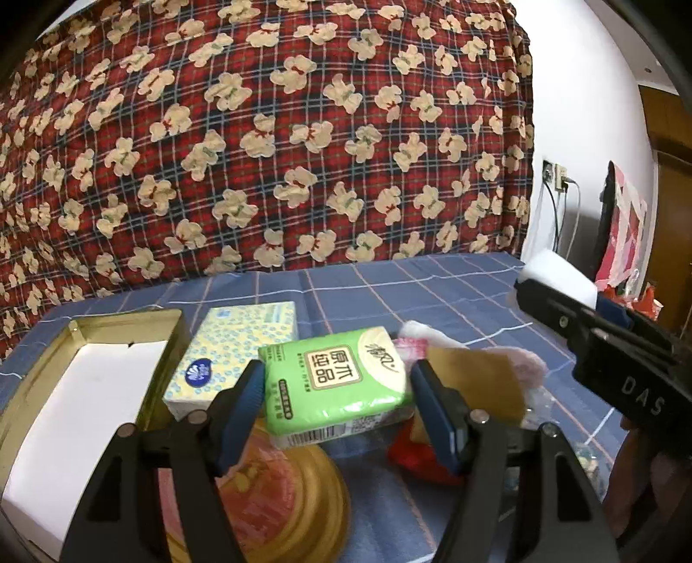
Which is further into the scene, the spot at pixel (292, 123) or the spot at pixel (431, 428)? The spot at pixel (292, 123) is deeper.
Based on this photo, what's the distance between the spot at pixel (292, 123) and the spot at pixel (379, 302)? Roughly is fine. Straight line: 321 mm.
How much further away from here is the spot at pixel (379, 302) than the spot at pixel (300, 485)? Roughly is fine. by 275 mm
